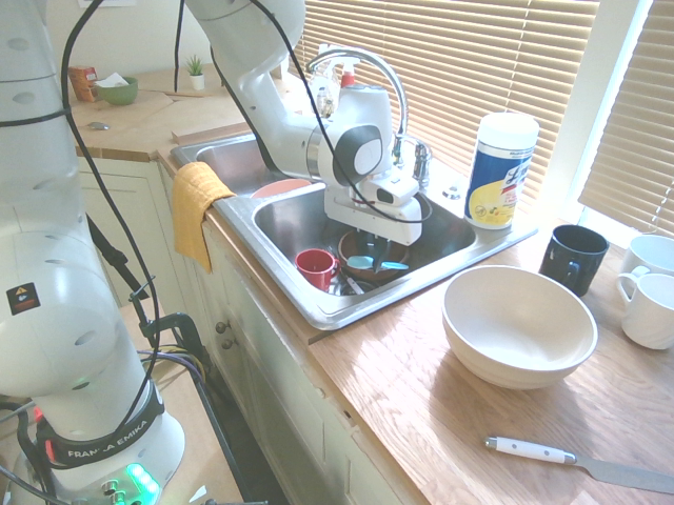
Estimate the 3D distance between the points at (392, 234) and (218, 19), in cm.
43.1
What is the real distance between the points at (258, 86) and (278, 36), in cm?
14.2
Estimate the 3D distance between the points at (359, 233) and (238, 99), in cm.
33.7
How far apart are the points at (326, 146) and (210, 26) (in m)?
0.212
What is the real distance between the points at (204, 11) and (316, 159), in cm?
23.6
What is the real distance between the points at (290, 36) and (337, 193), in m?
0.361
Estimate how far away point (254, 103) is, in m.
0.554
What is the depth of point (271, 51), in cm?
42.0
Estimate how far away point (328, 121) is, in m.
0.590
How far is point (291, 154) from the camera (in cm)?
60.4
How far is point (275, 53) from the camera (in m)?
0.425
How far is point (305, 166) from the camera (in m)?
0.599
